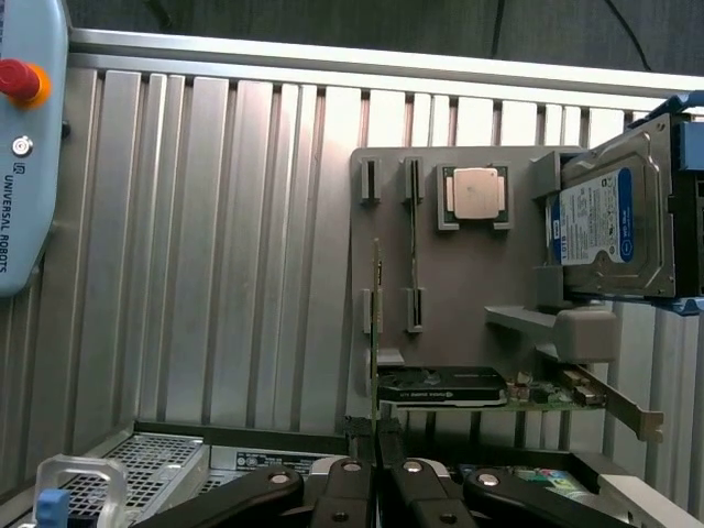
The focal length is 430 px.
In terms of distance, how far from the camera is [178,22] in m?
1.237

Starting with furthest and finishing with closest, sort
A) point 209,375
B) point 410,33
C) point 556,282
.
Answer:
point 410,33
point 209,375
point 556,282

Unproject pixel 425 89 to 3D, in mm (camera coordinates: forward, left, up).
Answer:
(388, -67, 161)

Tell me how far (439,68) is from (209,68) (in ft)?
0.677

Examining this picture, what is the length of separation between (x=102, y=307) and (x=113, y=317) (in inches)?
0.52

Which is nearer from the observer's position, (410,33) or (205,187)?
(205,187)

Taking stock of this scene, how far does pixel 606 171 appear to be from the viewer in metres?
0.283

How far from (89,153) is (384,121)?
0.265 meters

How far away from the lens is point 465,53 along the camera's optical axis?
1.253 m

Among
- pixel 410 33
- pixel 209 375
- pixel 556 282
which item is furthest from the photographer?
pixel 410 33

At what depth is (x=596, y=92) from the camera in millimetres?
392

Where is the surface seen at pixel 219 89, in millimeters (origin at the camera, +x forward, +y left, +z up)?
(388, 118, 161)

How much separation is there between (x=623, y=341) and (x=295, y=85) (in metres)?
0.375

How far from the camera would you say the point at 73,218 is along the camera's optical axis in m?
0.383

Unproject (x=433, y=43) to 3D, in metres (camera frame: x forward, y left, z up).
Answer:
(1.252, -0.241, 0.657)

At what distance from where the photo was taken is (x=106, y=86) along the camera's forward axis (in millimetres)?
386

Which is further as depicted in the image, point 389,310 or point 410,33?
point 410,33

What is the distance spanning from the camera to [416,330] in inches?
13.90

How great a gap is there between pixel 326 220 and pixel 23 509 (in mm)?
281

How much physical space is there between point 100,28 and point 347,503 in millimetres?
1539

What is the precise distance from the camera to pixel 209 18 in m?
1.240

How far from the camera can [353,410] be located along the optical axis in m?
0.380

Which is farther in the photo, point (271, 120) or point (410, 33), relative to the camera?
point (410, 33)
